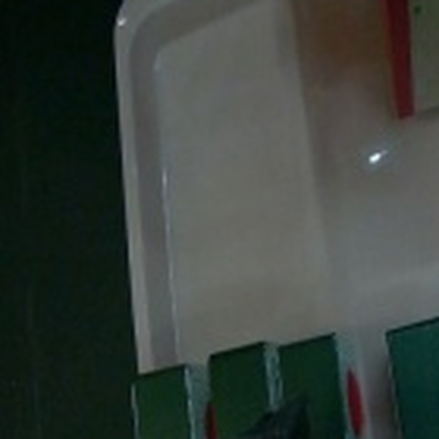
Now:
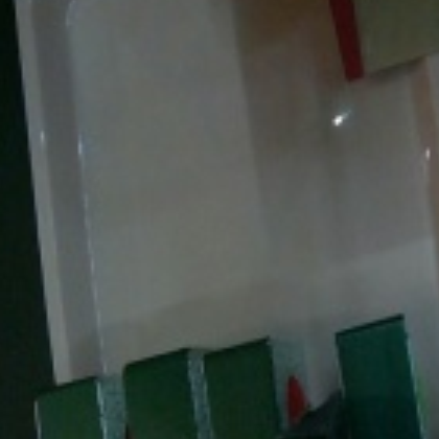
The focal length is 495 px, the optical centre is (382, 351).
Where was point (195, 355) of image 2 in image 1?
[271, 348]
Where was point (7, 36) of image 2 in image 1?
[107, 80]
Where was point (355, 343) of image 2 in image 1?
[403, 340]
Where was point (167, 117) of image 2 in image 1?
[241, 148]
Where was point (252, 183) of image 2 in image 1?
[314, 205]
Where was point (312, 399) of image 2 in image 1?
[363, 394]
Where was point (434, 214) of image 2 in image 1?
out of view
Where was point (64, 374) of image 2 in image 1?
[147, 363]
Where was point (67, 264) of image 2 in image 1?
[154, 273]
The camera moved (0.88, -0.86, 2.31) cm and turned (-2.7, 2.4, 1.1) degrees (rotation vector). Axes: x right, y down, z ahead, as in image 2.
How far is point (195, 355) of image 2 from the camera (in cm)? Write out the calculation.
In image 1: (271, 348)
Lens distortion: small
Corrected for the turn = (271, 348) rotated by (2.7, -2.4, -1.1) degrees = (249, 327)
Parallax in x = 249 - 195 = 54 px
Pixels from centre = 249 - 382 = -133 px
Depth = (focal length * move right - pixels from centre * move ahead) / parallax = (495 * 0.88 - (-133) * 2.31) / 54 = (435.6 - (-307.23)) / 54 = 742.83 / 54 = 13.8 cm
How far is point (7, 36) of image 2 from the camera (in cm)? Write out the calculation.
In image 1: (107, 80)
Lens distortion: small, but non-square pixels can throw off triangulation
Estimated depth: about 18.9 cm
